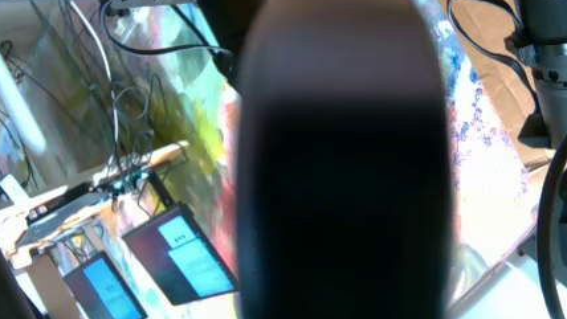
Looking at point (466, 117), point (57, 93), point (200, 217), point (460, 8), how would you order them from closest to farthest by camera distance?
1. point (460, 8)
2. point (466, 117)
3. point (200, 217)
4. point (57, 93)

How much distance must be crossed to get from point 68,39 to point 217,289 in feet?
3.445

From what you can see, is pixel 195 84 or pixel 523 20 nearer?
pixel 523 20

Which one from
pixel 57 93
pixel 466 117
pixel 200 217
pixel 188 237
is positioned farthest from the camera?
pixel 57 93

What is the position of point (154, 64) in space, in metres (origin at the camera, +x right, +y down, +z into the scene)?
(-0.431, -0.324, 1.499)

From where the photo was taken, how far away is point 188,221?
4.934 feet

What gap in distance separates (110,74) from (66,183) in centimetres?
45.2

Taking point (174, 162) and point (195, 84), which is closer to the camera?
point (195, 84)

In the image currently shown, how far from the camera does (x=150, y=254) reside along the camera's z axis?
5.470 ft

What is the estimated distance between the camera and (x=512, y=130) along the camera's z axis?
0.793 meters

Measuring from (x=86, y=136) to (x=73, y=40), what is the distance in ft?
1.159

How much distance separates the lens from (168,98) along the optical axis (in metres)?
1.513

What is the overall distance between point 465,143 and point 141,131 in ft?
3.650

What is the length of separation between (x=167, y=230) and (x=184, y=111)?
0.420 metres

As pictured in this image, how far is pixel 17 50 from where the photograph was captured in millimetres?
1770

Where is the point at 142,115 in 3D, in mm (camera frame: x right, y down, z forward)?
(-482, -154, 1552)

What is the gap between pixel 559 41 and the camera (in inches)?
7.18

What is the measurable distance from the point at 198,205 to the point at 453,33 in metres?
1.105

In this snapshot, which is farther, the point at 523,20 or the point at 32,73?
the point at 32,73

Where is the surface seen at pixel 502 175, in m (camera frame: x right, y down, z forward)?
(0.451, 0.034, 0.841)

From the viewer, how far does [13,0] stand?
314 millimetres

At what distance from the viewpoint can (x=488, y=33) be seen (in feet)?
2.499

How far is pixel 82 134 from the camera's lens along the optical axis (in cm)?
171.6
